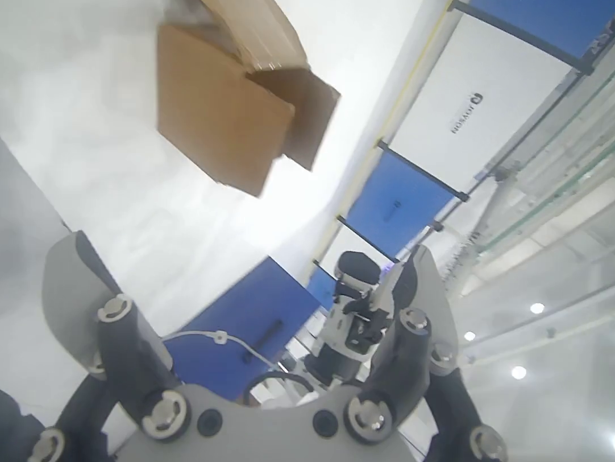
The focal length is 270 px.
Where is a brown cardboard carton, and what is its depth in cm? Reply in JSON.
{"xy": [242, 98], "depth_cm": 17.2}
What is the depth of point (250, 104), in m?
0.172
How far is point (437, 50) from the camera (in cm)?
241.5
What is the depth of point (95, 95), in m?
0.179
